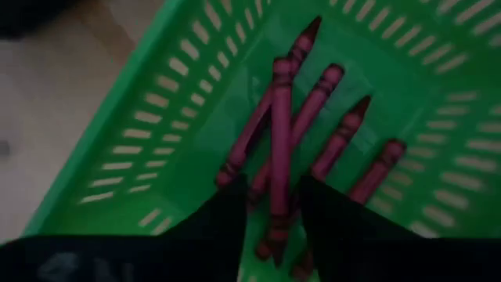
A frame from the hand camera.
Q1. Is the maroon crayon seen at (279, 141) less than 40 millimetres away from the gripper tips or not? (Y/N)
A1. Y

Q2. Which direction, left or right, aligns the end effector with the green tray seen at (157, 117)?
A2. left

